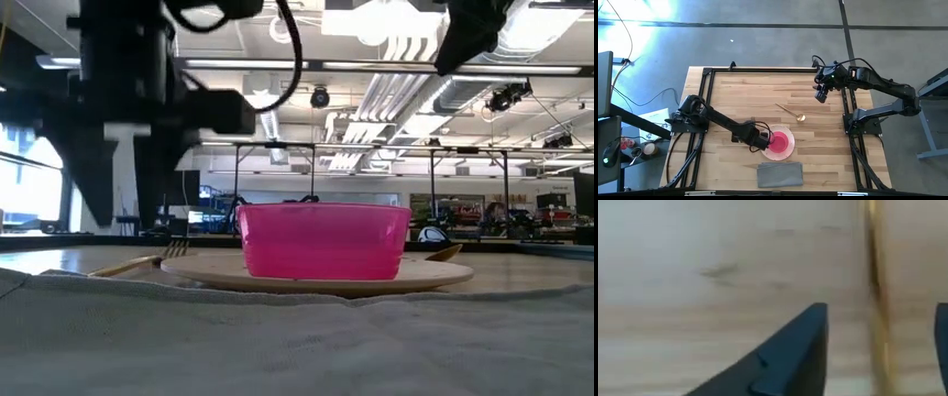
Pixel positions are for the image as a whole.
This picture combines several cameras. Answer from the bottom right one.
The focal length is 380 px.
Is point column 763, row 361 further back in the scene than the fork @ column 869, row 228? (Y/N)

N

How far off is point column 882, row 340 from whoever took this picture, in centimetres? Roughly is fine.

14 cm

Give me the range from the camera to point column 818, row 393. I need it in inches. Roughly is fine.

4 in

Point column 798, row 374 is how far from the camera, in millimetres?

69 mm

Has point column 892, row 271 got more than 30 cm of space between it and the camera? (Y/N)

N

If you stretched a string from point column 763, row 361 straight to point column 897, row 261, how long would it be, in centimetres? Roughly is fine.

8 cm

